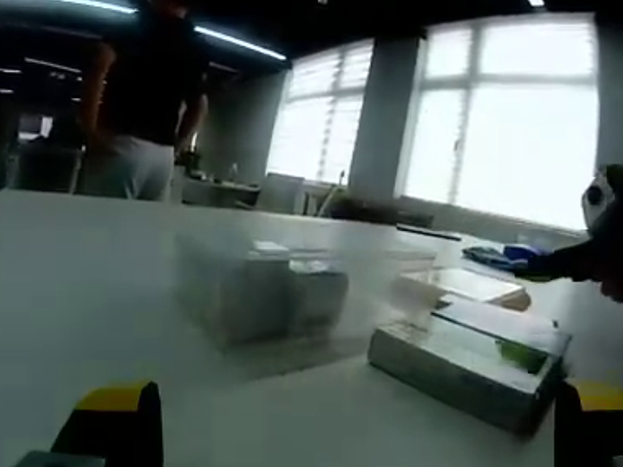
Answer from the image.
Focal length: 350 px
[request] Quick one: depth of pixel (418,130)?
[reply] around 271 cm
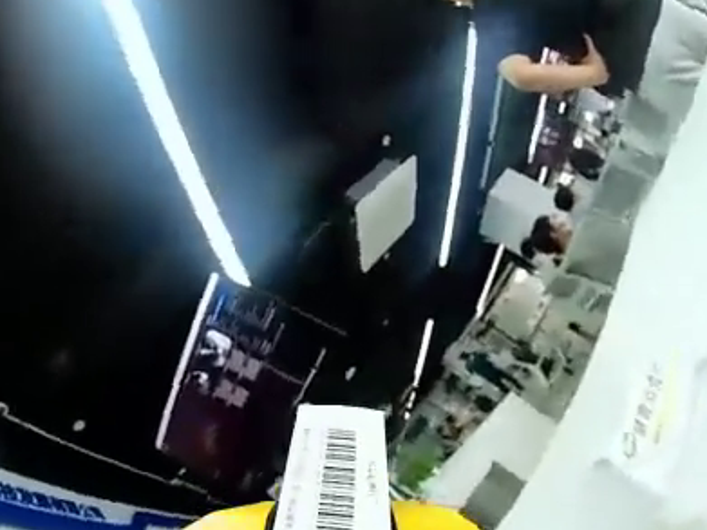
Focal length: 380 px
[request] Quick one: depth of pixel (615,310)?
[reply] around 69 cm
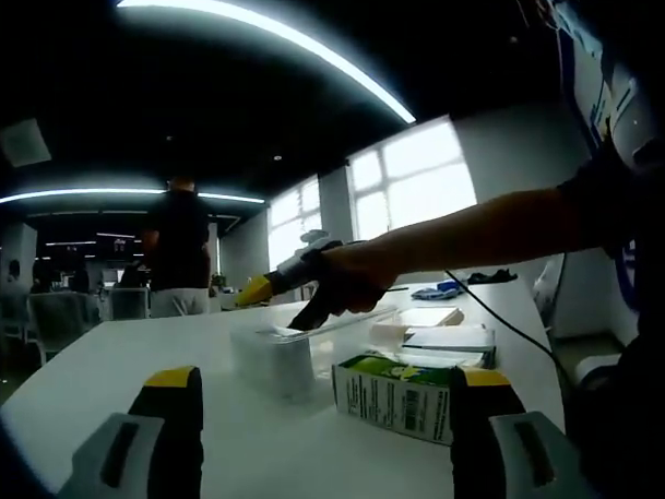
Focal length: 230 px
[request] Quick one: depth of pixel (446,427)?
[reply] around 11 cm
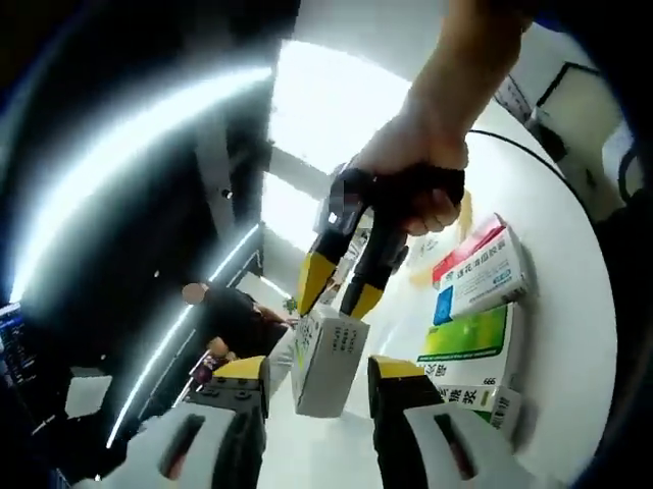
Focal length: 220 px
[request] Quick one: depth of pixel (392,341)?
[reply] around 35 cm
